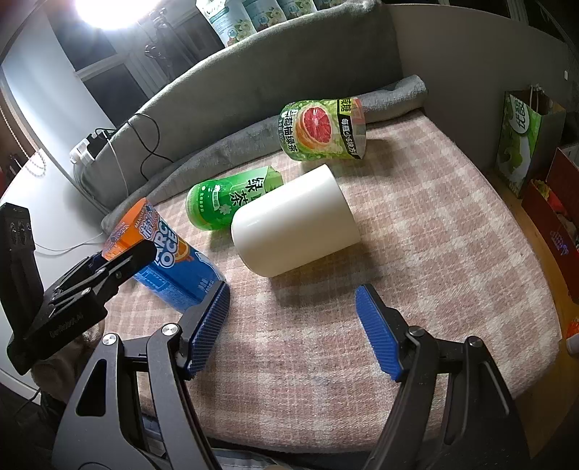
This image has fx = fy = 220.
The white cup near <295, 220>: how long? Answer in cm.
9.4cm
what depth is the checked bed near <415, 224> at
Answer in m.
0.184m
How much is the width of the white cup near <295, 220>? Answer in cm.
6.7cm
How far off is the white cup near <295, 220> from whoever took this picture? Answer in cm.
16.4cm
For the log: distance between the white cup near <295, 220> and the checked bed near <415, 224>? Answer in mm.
115mm
